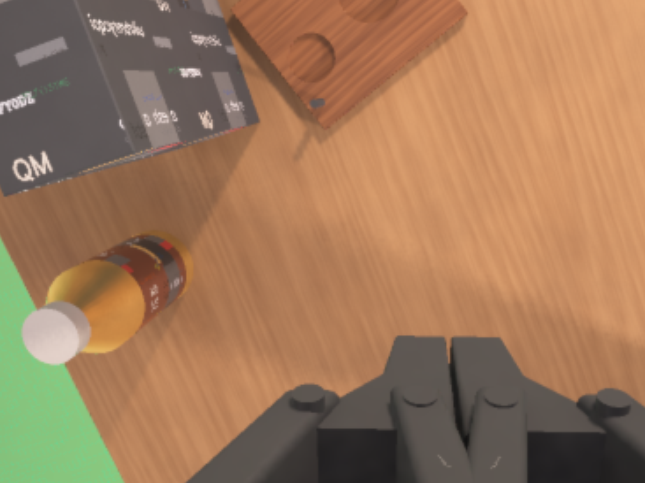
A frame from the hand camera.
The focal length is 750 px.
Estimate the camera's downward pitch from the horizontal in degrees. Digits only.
74
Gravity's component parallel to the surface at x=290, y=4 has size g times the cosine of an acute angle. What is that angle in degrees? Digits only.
90
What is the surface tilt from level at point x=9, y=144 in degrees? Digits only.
0
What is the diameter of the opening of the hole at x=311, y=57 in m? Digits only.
0.03
